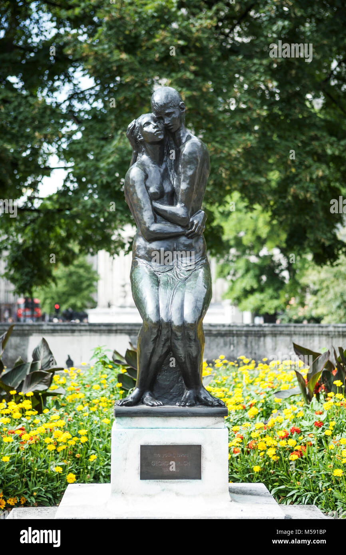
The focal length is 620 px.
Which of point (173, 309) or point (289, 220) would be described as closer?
point (173, 309)

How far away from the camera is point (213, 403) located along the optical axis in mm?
5000

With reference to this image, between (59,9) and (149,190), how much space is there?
12219 mm

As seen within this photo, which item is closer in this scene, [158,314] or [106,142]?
[158,314]

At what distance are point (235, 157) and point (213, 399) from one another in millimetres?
8931

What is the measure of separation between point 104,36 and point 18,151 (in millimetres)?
3177

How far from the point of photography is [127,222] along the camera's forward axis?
13.3m

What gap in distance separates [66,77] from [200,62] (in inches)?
154

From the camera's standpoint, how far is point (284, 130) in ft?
49.2

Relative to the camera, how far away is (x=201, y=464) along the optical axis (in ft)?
15.9

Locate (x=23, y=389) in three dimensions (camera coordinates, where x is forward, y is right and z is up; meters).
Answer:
(7.00, -1.68, -1.26)

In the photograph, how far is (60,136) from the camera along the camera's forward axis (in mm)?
13805

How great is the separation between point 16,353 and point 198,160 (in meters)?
8.83

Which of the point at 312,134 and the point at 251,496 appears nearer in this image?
the point at 251,496

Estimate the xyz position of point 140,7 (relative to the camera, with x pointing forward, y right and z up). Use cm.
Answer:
(1344, -71, 582)

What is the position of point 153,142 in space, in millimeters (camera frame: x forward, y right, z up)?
(5430, -172, 1178)

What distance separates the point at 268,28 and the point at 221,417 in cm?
1139

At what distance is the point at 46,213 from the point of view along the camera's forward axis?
16109mm

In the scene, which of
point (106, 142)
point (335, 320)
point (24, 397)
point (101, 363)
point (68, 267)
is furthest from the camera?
point (335, 320)

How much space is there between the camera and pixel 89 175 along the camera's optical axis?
44.5 feet

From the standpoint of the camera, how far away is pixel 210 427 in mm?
4891

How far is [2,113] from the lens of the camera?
45.4 feet

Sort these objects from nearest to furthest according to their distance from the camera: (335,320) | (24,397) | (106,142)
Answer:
1. (24,397)
2. (106,142)
3. (335,320)
